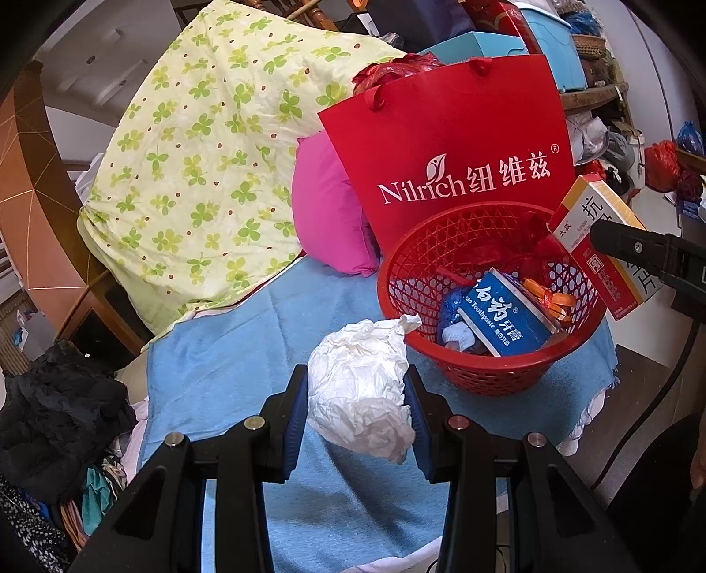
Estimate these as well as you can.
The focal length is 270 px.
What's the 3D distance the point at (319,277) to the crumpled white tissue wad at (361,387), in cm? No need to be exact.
60 cm
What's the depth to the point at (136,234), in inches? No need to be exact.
34 in
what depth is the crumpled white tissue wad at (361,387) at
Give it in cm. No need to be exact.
10 cm
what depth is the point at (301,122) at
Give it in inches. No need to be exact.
26 in
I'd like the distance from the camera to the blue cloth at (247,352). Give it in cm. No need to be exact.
57 cm
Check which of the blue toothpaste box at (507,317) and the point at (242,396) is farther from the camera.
The point at (242,396)
